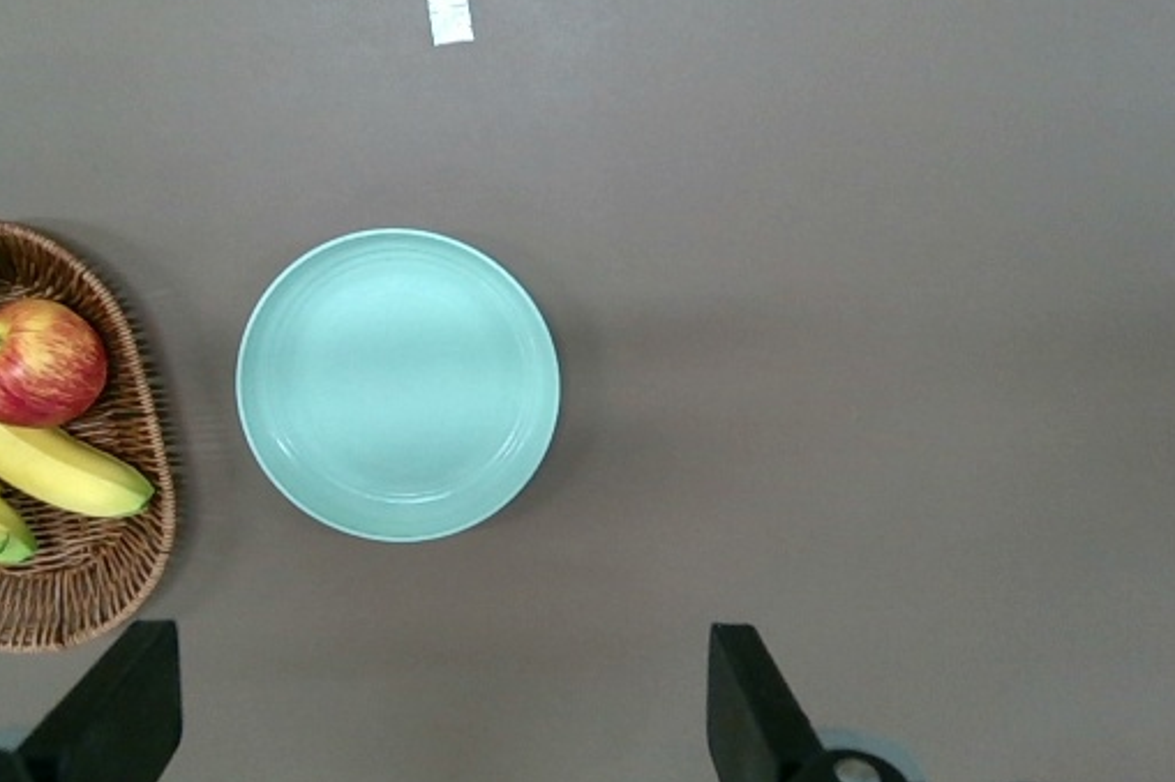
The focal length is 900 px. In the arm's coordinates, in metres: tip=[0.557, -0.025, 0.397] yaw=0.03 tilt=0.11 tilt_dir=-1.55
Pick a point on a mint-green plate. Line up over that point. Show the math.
Mint-green plate: at (395, 377)
Going straight down, the gripper lands at: (487, 279)
Offset right in the image ≈ -0.059 m
Offset up in the image ≈ -0.063 m
Image right, in the arm's axes = (cos(yaw), sin(yaw)) = (cos(0.03), sin(0.03)) = (1.000, 0.030)
Image up, in the arm's axes = (-sin(yaw), cos(yaw)) = (-0.030, 1.000)
Move = offset right · image right + offset up · image up = -0.059 · (1.000, 0.030) + (-0.063) · (-0.030, 1.000) = (-0.057, -0.065) m
New position = tip + move = (0.557, -0.025) + (-0.057, -0.065) = (0.500, -0.090) m
Distance to move = √((-0.057)² + (-0.065)²) = 0.086 m
Lined up to begin with (within 0.02 m)? 0.086 ≥ 0.02, so no
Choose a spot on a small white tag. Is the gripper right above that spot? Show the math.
Small white tag: at (446, 5)
Going straight down, the gripper lands at: (487, 279)
Offset right in the image ≈ -0.020 m
Offset up in the image ≈ 0.163 m
Image right, in the arm's axes = (cos(yaw), sin(yaw)) = (cos(0.03), sin(0.03)) = (1.000, 0.030)
Image up, in the arm's axes = (-sin(yaw), cos(yaw)) = (-0.030, 1.000)
Move = offset right · image right + offset up · image up = -0.020 · (1.000, 0.030) + 0.163 · (-0.030, 1.000) = (-0.025, 0.162) m
New position = tip + move = (0.557, -0.025) + (-0.025, 0.162) = (0.532, 0.137) m
Distance to move = √((-0.025)² + 0.162²) = 0.164 m
Lined up (within 0.02 m)? 0.164 ≥ 0.02, so no
